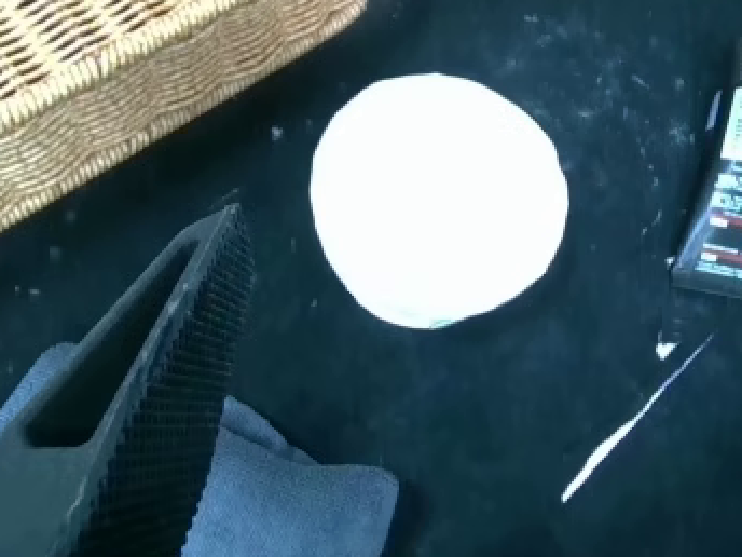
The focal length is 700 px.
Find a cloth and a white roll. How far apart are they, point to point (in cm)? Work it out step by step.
Cloth: pixel (294, 517), depth ≈ 22.2 cm
White roll: pixel (436, 178), depth ≈ 27.8 cm
Gap across the image ≈ 12.2 cm
Depth gap = 27.8 − 22.2 = 5.6 cm
Total distance = √(gap across the image² + depth gap²) = √(12.2² + 5.6²) = 13.4 cm
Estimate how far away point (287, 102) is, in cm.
31.7
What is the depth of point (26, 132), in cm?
23.7
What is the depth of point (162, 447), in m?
0.082
